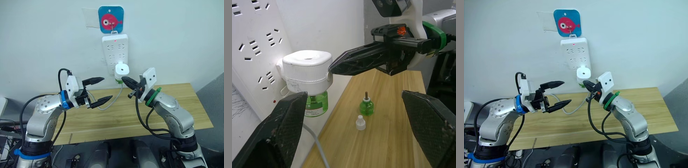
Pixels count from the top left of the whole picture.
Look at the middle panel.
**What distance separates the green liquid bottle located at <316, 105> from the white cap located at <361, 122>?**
219 mm

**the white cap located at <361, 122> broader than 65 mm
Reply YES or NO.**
NO

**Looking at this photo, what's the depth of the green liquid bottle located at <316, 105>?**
173 mm

